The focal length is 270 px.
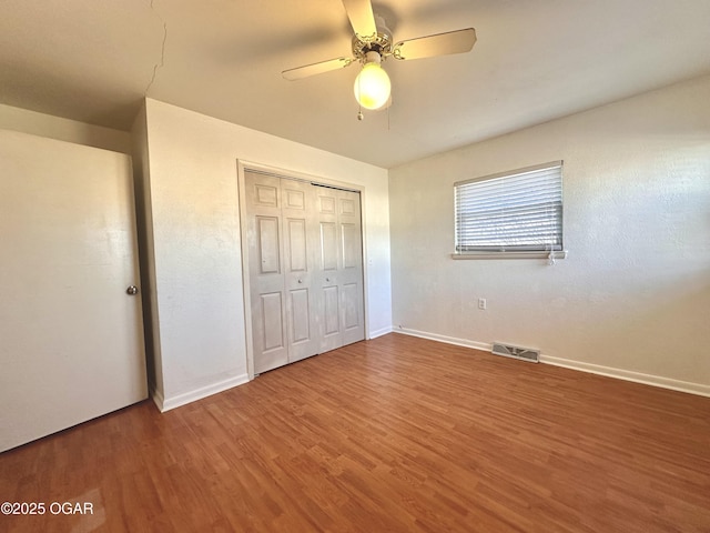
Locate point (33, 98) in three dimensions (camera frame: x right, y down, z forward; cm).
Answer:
(-237, -124, 201)

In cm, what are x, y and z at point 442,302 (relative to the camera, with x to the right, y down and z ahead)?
(115, 47, 359)

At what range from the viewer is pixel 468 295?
3.35 meters

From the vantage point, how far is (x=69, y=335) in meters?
1.93

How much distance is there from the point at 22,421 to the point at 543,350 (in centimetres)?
425

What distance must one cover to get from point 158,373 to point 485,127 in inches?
148

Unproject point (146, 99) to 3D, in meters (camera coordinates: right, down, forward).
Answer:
(-1.58, -1.27, 2.08)

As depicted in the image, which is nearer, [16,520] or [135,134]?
[16,520]

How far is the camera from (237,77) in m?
1.88

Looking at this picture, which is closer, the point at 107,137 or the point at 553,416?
the point at 553,416

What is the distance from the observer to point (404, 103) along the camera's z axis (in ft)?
7.41

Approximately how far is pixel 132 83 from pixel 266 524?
2775 millimetres

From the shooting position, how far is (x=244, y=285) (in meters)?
2.61

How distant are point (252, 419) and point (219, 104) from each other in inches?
97.2

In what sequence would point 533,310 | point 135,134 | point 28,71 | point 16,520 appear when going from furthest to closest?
point 533,310, point 135,134, point 28,71, point 16,520

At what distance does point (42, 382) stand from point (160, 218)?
1.33 meters

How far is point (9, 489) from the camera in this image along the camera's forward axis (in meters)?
1.44

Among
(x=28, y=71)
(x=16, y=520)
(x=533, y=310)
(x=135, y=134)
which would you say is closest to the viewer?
(x=16, y=520)

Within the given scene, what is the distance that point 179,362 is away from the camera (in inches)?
87.7

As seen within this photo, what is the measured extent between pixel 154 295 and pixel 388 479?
211 cm

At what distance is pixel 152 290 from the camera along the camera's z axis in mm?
2217

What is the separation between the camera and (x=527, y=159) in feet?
9.31

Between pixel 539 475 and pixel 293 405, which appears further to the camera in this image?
pixel 293 405
